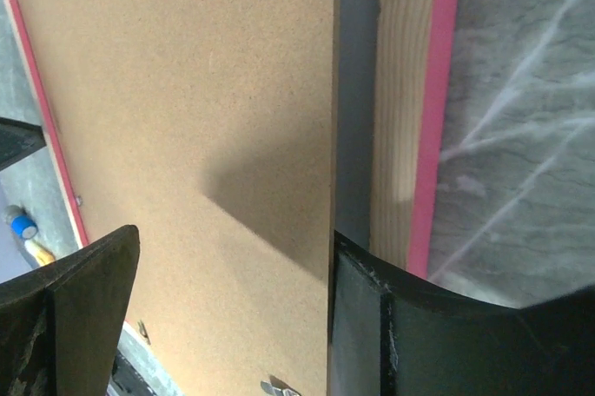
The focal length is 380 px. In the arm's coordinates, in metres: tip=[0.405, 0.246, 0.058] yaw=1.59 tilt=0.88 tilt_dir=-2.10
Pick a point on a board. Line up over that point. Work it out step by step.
Board: pixel (197, 110)
Spot straight below the gripper: (246, 224)
Error right in the image ≈ -0.030 m
Error up in the image ≈ 0.042 m
Image right, in the arm's axes = (cos(yaw), sin(yaw)) = (cos(1.59), sin(1.59)) = (-0.019, 1.000)
Image up, in the arm's axes = (-sin(yaw), cos(yaw)) = (-1.000, -0.019)
Move = error right * image right + error up * image up = -0.030 * (-0.019, 1.000) + 0.042 * (-1.000, -0.019) = (-0.041, -0.031) m
Goal = tip + move = (0.405, 0.246) + (-0.041, -0.031) = (0.364, 0.215) m
Length of the move = sqrt((-0.041)^2 + (-0.031)^2) = 0.051 m
Lined up before moving (within 0.02 m)? 0.051 >= 0.02, so no
